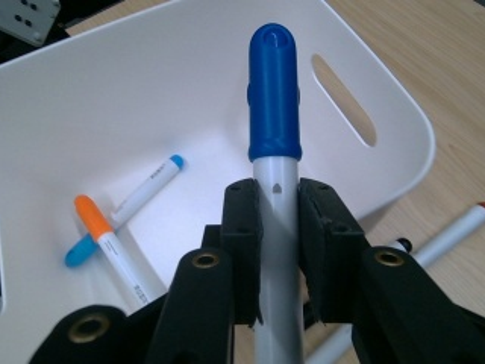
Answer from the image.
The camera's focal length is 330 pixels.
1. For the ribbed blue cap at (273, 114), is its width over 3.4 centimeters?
nope
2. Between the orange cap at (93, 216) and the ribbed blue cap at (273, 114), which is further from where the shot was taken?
the orange cap
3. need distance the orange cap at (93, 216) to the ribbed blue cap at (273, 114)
22.4 centimeters
